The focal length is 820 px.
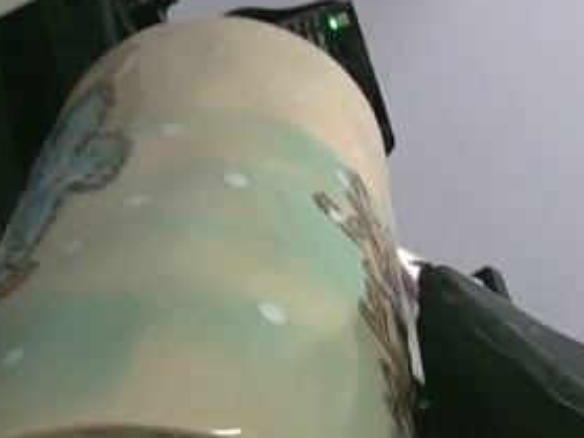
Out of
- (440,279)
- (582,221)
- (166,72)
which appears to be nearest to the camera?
(440,279)

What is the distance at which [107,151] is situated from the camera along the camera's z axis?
143 millimetres

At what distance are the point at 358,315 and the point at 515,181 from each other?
2.546 feet

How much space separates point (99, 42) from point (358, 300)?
0.14 metres

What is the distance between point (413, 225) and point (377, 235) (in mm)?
746

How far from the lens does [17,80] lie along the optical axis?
24.1 cm

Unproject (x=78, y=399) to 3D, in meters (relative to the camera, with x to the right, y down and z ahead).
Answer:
(-0.024, 0.020, 0.090)

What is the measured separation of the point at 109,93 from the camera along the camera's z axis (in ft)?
0.55

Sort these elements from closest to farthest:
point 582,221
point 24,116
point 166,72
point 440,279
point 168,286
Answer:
point 168,286
point 440,279
point 166,72
point 24,116
point 582,221

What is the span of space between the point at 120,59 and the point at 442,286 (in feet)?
0.29

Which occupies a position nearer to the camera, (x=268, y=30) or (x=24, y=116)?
(x=268, y=30)

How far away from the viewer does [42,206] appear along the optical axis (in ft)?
0.45

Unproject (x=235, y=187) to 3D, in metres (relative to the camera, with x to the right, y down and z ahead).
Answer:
(-0.009, -0.005, 0.129)

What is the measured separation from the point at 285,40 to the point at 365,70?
0.13 metres

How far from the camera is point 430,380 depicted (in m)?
0.14

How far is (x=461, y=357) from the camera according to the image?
0.414ft

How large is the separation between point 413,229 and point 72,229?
30.80 inches

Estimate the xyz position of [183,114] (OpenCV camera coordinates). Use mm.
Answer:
(-20, -20, 151)

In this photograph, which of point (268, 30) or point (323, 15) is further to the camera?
point (323, 15)

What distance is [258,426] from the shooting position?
91 millimetres

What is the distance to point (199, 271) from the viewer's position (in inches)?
4.30

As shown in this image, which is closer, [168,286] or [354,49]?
[168,286]

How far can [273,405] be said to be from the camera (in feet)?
0.31
